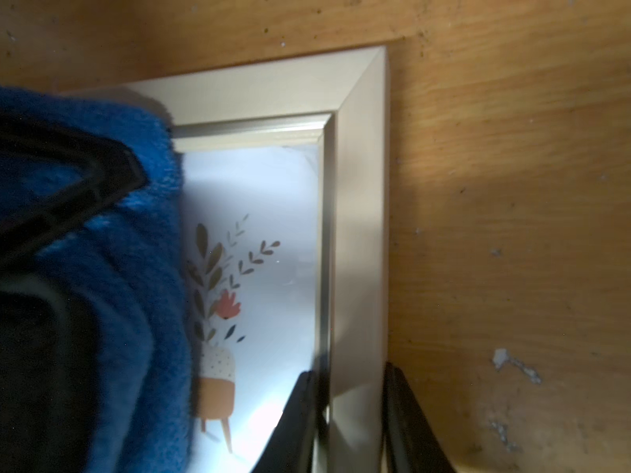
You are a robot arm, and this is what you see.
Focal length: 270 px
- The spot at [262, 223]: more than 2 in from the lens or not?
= Yes
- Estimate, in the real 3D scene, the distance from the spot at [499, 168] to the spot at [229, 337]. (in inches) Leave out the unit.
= 4.5
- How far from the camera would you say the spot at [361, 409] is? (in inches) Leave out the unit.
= 3.2
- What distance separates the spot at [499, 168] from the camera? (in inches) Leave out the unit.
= 3.5
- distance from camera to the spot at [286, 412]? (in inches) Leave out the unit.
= 3.1
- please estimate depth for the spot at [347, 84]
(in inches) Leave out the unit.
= 3.5
